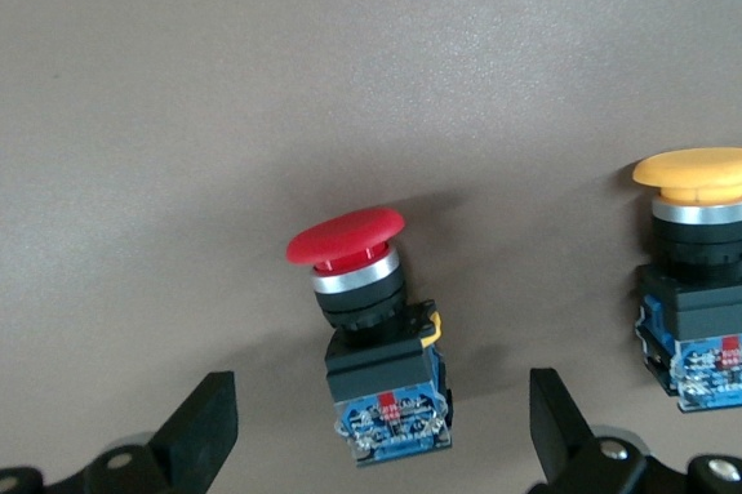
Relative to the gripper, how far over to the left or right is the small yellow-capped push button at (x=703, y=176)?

It comes to 9 centimeters right.

